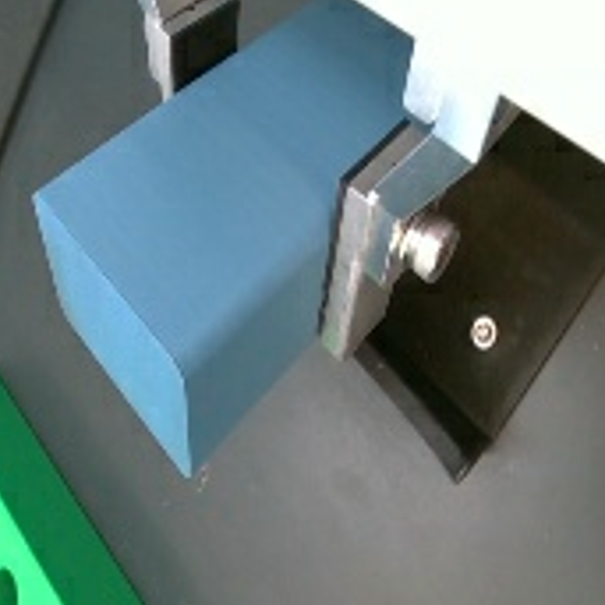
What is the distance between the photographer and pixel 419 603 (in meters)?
0.246

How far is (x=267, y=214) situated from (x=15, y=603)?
0.276 meters

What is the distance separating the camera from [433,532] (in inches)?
9.70

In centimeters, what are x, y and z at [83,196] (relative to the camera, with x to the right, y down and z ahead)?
(-5.0, -1.8, 12.2)

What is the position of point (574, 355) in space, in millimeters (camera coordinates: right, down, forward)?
(107, 16, 231)

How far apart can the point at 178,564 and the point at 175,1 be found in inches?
9.04

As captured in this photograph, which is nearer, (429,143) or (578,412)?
(429,143)

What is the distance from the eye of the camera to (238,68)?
150 millimetres

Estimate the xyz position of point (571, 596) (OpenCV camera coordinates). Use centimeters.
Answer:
(10.5, 8.7, 22.5)

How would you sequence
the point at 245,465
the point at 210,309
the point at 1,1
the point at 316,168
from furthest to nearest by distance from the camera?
the point at 1,1 → the point at 245,465 → the point at 316,168 → the point at 210,309

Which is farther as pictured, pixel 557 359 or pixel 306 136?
pixel 557 359

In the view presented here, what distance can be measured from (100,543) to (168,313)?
25.0cm

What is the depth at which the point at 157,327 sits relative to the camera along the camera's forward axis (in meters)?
0.105

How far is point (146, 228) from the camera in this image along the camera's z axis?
11.8 centimetres

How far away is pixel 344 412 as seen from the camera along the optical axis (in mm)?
266

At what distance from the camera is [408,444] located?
0.831ft

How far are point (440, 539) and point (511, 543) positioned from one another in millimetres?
28

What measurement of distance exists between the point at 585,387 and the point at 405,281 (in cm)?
7.6

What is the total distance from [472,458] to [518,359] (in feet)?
0.192

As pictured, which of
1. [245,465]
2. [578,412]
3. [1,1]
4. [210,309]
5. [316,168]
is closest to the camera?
[210,309]

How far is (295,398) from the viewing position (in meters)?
0.276

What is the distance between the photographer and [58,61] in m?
0.356

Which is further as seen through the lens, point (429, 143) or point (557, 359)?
point (557, 359)
